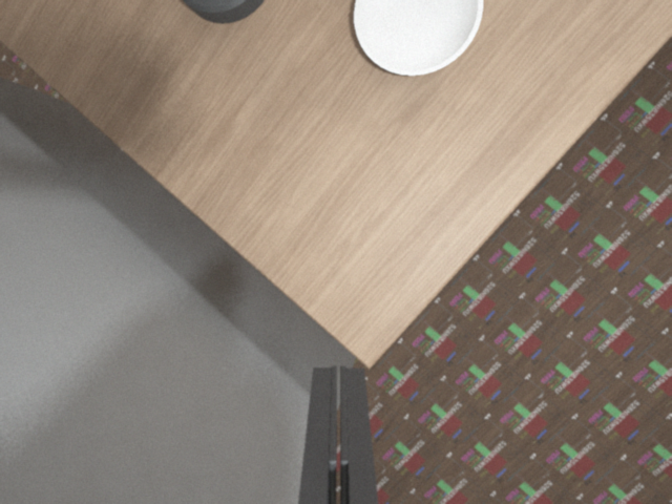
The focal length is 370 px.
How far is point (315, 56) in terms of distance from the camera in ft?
1.026

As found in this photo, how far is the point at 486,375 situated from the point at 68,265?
1.078m

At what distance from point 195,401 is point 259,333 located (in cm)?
13.8

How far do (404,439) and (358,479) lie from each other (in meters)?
1.195

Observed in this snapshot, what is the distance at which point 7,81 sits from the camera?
18.77 inches

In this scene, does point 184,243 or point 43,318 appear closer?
point 43,318

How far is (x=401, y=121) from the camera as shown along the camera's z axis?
30.4 cm

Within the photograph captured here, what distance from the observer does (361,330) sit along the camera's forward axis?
1.048 ft

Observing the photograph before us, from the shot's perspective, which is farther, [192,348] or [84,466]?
[192,348]

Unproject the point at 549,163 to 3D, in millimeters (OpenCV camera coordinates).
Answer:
(164, -68, 287)

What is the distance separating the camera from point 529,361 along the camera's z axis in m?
1.056

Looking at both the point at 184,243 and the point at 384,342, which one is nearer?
the point at 384,342

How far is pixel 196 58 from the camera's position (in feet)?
1.085

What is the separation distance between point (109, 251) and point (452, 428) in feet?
3.551

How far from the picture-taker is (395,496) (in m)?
1.145

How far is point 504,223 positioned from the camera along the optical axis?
41.18 inches

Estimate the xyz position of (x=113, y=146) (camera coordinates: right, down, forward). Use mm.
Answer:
(-325, -154, 547)
